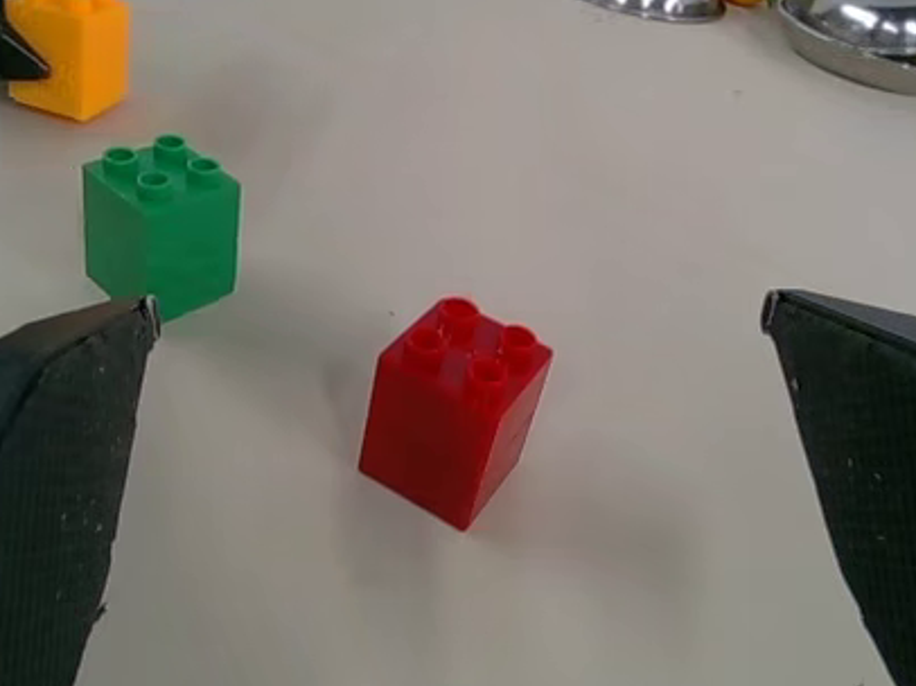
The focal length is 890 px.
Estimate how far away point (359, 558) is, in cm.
20.2
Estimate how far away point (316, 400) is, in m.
0.242
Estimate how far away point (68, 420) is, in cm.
7.7
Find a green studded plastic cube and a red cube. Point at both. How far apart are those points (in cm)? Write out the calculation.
Green studded plastic cube: at (161, 204), depth ≈ 22.7 cm
Red cube: at (463, 377), depth ≈ 19.4 cm
Gap across the image ≈ 8.6 cm
Depth gap = 22.7 - 19.4 = 3.3 cm
Total distance = √(gap across the image² + depth gap²) = √(8.6² + 3.3²) = 9.2 cm
